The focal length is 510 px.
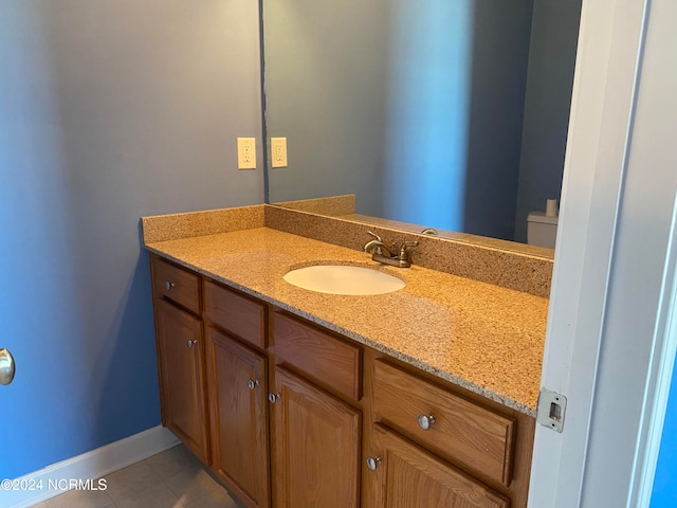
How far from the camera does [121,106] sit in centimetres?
175

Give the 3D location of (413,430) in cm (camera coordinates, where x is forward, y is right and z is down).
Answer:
(102, 15, 35)

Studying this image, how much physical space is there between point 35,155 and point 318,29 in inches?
44.3

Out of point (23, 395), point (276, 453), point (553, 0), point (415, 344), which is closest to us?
point (415, 344)

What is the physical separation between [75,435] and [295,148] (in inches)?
54.3

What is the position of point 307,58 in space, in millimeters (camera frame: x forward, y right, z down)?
(2043, -126, -787)

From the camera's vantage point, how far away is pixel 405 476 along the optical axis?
1.05m

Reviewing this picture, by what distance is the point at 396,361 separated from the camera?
104 cm

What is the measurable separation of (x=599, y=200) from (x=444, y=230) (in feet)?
3.51

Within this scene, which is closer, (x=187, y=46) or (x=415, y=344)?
(x=415, y=344)

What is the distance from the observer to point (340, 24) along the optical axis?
1940 mm

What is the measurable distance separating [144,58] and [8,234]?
74cm

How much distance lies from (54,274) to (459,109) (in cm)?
142

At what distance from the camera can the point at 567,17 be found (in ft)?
3.93

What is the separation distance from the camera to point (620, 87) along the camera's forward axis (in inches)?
18.5

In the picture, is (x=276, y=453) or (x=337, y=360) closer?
(x=337, y=360)

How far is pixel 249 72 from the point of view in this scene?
79.8 inches

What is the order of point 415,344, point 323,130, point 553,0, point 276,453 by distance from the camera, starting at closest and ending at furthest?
point 415,344 < point 553,0 < point 276,453 < point 323,130

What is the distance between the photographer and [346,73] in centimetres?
194

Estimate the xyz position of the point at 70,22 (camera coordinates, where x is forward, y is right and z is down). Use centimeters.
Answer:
(161, -85, -73)

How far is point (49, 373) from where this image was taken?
1754 millimetres

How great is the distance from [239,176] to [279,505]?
1239mm

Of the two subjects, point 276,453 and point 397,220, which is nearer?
point 276,453
